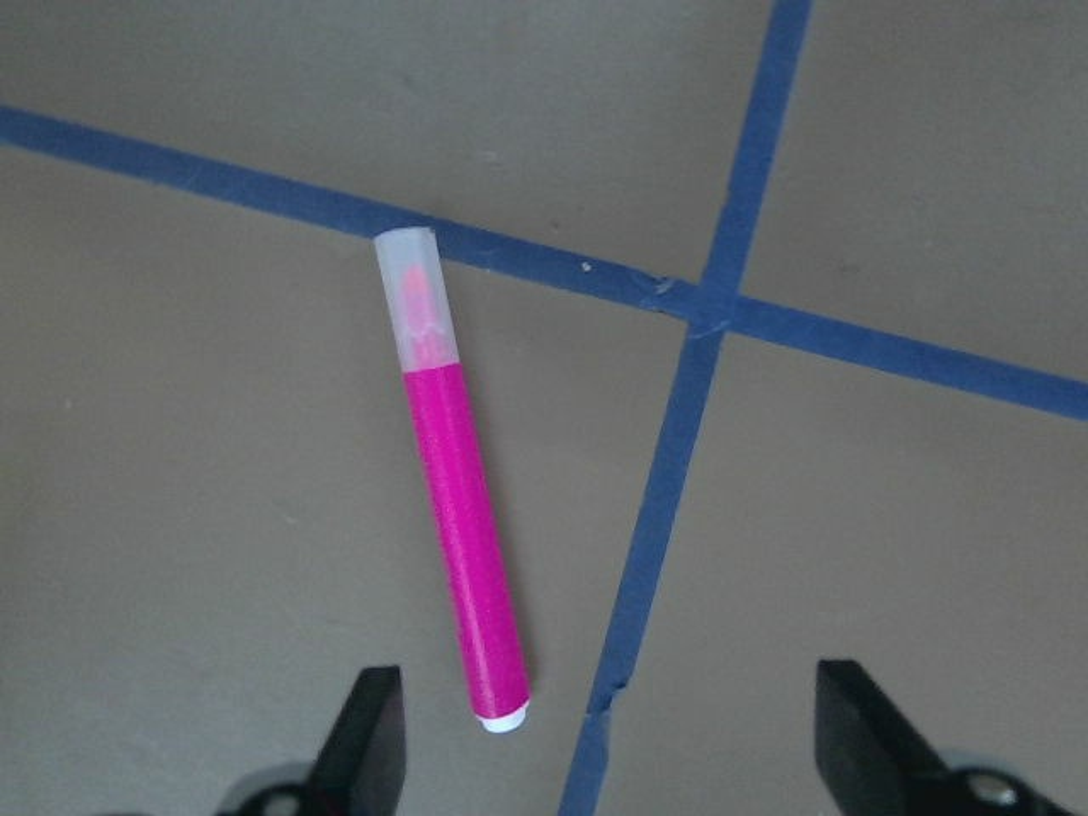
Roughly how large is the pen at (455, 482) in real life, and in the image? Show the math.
Physical span ≈ 13.3 cm
Edges: (402, 230), (507, 730)
Span in the image = √((507 - 402)² + (730 - 230)²) = 511 px
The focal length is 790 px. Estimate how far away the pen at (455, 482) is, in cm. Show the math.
Depth = focal length × physical span / span in the image = 790 × 13.3 / 511 = 20.6 cm
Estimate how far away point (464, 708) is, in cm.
21.8
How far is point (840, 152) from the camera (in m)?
0.206
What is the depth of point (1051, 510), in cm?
21.3
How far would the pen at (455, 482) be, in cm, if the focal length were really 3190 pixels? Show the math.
Depth = focal length × physical span / span in the image = 3190 × 13.3 / 511 = 83.0 cm
